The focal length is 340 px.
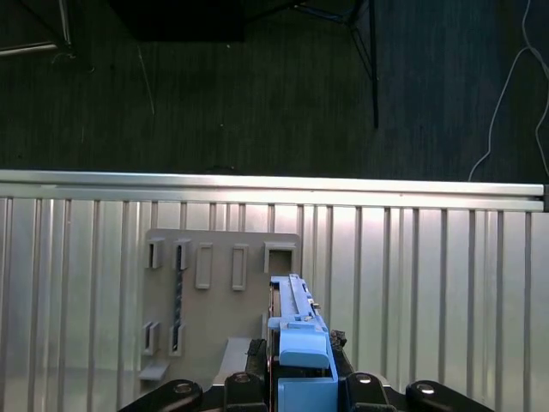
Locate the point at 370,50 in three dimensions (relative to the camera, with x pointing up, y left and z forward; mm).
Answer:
(574, -344, 1213)

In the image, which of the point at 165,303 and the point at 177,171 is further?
the point at 177,171

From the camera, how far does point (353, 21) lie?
1.202 m

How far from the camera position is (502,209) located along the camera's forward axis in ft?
1.524

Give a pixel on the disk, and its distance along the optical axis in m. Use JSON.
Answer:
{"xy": [296, 313], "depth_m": 0.159}

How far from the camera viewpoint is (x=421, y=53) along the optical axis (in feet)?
4.218

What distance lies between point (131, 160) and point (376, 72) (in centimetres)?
93.7

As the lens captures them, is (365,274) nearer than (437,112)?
Yes

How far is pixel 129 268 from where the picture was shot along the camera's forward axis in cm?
45.6

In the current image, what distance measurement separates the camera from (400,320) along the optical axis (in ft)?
1.513

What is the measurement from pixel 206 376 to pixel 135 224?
224 millimetres

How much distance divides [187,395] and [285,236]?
0.357 meters

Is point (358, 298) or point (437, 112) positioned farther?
point (437, 112)

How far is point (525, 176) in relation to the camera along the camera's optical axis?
1.281 metres

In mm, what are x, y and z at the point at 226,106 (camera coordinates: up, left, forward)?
(388, 181, 1265)

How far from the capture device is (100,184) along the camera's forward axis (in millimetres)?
457

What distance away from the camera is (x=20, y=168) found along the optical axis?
4.113ft

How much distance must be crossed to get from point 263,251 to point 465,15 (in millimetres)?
1394

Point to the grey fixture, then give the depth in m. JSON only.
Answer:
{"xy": [215, 284], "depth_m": 0.445}
